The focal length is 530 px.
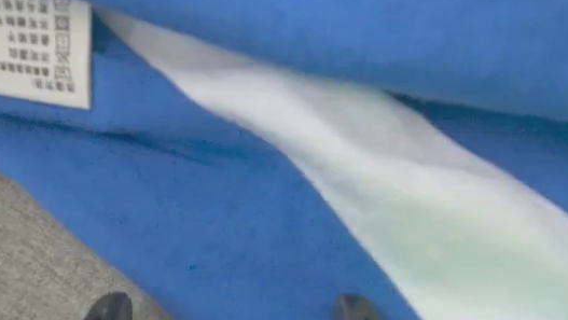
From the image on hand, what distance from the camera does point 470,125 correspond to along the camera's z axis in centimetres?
10.1

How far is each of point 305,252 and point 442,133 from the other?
0.033 meters

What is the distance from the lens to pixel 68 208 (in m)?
0.106

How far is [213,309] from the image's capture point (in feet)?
0.325

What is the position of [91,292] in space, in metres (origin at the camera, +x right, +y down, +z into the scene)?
(-0.040, 0.027, 0.106)

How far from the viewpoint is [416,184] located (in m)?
0.094

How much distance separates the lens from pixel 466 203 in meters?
0.093

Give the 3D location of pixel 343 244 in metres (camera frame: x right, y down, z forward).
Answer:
(0.011, 0.016, 0.100)

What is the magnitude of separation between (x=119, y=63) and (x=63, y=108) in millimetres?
15

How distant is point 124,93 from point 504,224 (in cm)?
7.2

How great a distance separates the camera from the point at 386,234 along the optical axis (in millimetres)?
97

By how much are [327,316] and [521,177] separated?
42 mm

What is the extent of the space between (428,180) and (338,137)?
0.66 inches

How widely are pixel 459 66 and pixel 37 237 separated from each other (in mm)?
88

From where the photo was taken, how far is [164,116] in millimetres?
102

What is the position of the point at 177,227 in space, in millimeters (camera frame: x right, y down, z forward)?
(-21, 13, 103)

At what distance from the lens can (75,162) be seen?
108 millimetres

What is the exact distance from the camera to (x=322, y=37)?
0.296ft
